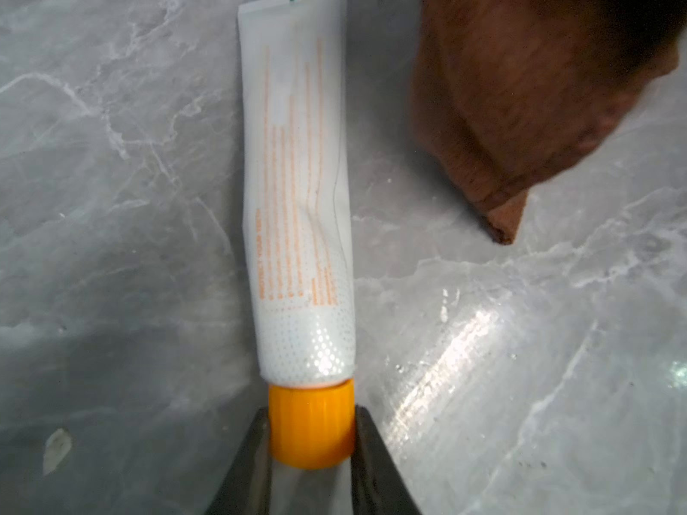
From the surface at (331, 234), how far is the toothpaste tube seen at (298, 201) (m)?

Somewhere around 0.016 meters.

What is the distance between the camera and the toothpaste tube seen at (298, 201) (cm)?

10.2 centimeters or so.

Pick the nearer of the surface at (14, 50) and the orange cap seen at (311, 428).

The closer one is the orange cap seen at (311, 428).

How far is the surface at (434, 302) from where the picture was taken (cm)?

Around 11.7 centimeters.

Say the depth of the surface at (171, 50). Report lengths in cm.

That's 12.4 centimeters.

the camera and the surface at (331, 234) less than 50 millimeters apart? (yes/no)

no

